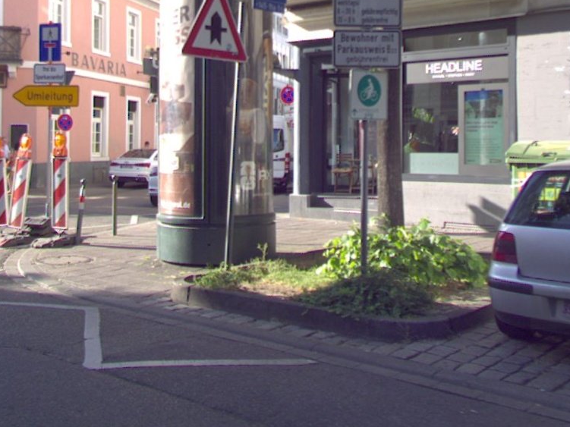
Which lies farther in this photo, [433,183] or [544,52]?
[433,183]

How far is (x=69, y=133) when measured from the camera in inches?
981

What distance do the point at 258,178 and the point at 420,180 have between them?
15.5ft

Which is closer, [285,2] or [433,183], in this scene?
[285,2]

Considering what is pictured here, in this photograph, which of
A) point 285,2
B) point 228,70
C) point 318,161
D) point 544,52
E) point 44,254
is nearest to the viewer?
point 285,2

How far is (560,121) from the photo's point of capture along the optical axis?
1170cm

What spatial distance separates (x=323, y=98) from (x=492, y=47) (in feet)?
17.1

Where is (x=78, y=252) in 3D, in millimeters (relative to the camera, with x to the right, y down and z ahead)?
(-2876, 516, 10499)

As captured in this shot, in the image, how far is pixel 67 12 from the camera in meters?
27.9

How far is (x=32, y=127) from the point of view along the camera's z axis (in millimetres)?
26253

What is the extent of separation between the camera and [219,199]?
9.10 meters

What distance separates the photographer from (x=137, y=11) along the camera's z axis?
3357 centimetres

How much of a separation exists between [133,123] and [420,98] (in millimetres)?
13852

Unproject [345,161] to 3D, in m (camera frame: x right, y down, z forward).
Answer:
(1.32, -1.12, 16.71)

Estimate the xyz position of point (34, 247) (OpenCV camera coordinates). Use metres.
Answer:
(-3.74, 0.48, 11.26)

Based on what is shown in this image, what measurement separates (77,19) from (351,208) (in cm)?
1836

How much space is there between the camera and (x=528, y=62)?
1188 centimetres

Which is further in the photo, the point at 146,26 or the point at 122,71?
the point at 146,26

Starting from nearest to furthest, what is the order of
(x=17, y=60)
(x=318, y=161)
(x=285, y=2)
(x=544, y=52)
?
1. (x=285, y=2)
2. (x=544, y=52)
3. (x=318, y=161)
4. (x=17, y=60)

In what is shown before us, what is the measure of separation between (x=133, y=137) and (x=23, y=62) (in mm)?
8687

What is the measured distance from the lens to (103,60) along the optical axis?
30.6 meters

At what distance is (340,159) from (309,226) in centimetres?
622

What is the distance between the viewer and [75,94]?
12.0 metres
